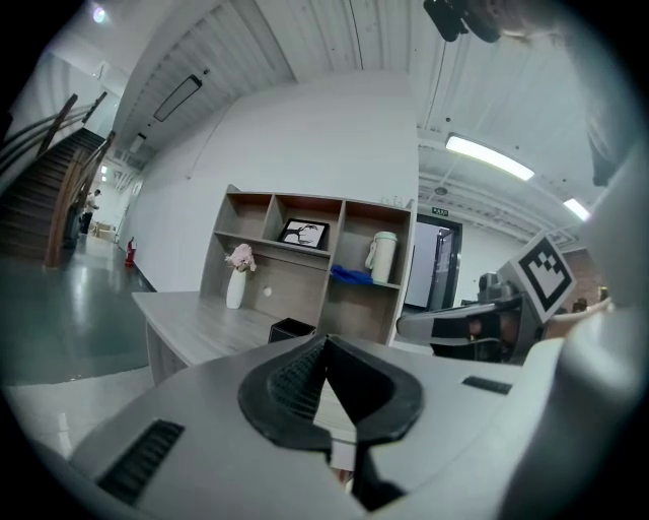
need distance the spot seen at (x=293, y=328) to the spot at pixel (x=439, y=167)
(in mm) Number only.
2807
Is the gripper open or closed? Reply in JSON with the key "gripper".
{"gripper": "open"}
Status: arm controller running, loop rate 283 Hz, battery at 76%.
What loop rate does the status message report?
283 Hz
Estimate the distance from the camera to the spot at pixel (x=366, y=288). (in mm) Number only.
618
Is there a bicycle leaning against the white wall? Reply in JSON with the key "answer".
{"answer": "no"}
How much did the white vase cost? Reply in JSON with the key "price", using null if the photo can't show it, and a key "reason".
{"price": null, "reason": "The photo can't show what the vase cost."}
